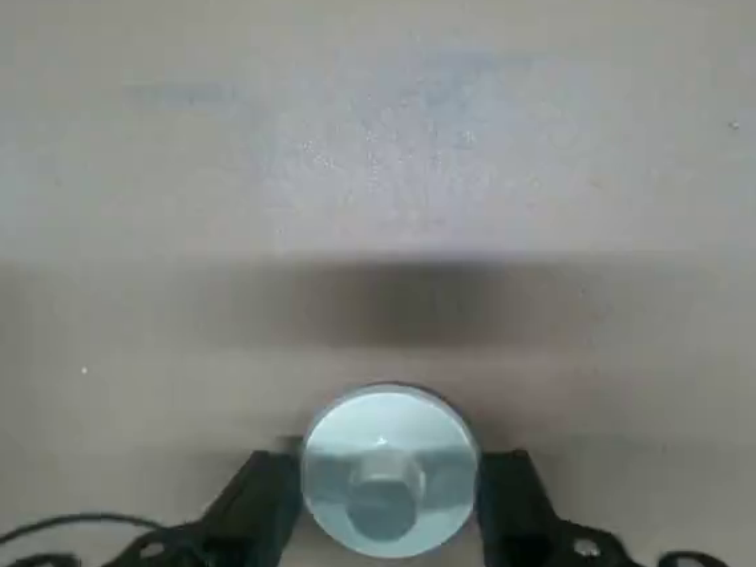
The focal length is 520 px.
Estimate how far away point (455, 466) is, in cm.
16.7
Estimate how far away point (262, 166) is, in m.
0.17
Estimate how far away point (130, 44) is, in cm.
16.2
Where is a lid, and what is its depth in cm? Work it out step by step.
Location: (388, 449)
Edge pixels: (389, 384), (389, 557)
Size in pixels = 557 − 384 = 173 px
Real size ≈ 5.8 cm
Depth = focal length × real size ÷ size in pixels = 520 × 5.8 ÷ 173 = 17.4 cm
